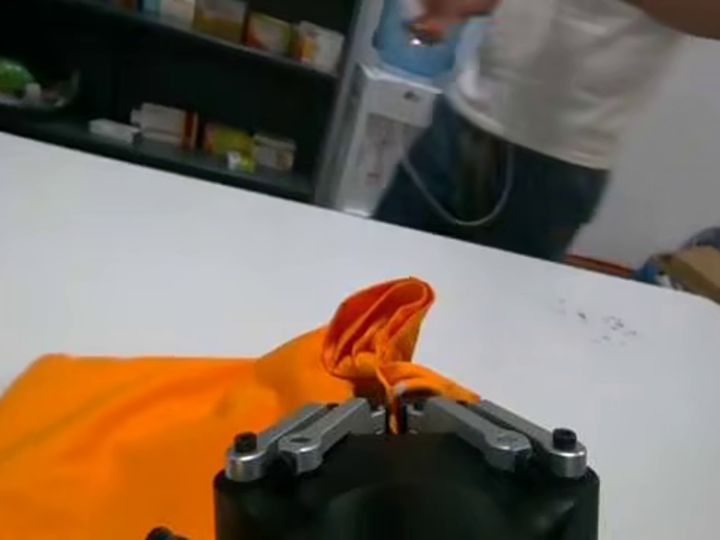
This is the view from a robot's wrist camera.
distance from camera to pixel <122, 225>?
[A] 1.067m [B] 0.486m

B

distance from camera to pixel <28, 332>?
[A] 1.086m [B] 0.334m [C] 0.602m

B

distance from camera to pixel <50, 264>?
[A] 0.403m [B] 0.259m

A

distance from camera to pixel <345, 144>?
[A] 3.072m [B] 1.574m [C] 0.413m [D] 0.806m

B

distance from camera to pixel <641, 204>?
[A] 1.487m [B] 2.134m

B

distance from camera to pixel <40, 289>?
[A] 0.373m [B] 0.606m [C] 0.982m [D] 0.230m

A

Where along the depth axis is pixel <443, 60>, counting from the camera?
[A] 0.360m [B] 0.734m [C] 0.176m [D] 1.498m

D

